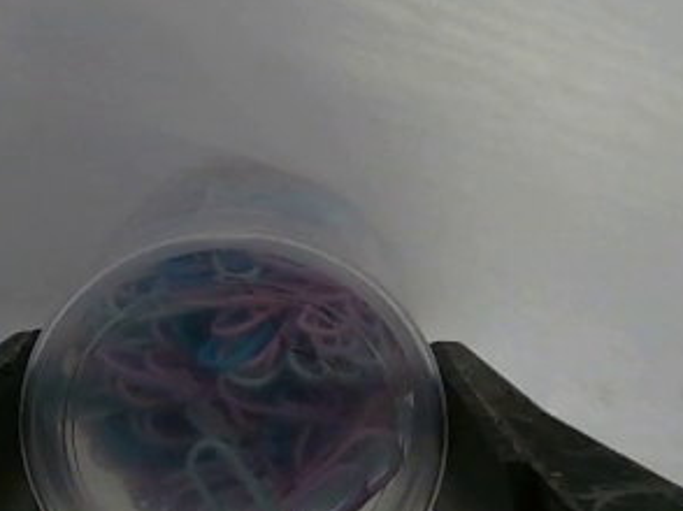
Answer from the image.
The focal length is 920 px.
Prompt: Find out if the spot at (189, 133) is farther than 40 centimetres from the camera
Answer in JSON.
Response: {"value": false}

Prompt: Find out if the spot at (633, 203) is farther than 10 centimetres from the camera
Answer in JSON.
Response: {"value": true}

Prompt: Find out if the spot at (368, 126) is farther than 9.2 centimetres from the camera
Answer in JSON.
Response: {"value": true}

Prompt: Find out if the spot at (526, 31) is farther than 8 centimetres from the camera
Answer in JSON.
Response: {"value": true}

